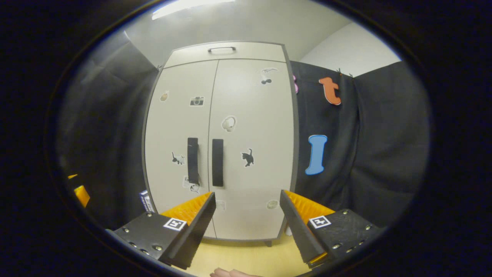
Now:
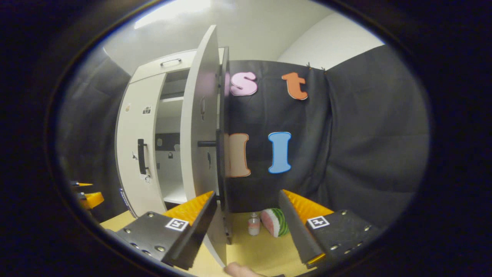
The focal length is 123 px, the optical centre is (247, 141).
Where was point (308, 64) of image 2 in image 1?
[338, 70]
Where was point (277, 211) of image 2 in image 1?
hidden
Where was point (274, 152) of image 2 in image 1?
[312, 154]
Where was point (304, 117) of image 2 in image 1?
[337, 121]
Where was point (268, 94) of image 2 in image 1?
[307, 97]
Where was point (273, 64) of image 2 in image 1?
[308, 66]
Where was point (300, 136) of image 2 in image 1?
[333, 139]
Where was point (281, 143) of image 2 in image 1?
[318, 145]
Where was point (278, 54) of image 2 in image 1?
[302, 54]
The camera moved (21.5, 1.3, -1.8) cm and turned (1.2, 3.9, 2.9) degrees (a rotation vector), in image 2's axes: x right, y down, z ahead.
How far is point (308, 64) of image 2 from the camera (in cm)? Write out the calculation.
Match in image 1: (338, 70)
Lens distortion: too large to triangulate
Depth ≈ 81.5 cm
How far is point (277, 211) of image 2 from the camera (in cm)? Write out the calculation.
Match in image 1: hidden, so can't triangulate
Depth ≈ 62.0 cm
